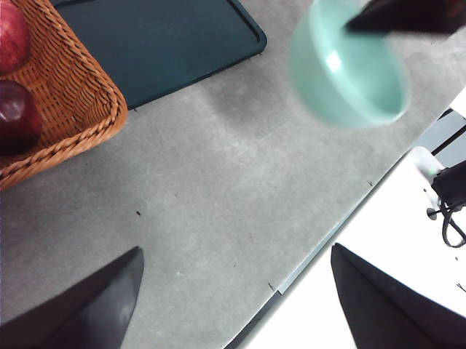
Input: Would moving right or moving left take the gripper away from the plum located at x=18, y=116?
Output: right
Input: Down or up: in the picture, where is the apple located at x=11, y=36 compared with the plum located at x=18, y=116?
Output: up
Input: Would you say the claw sits to the right of the apple located at x=11, y=36? (yes/no)
Output: Yes
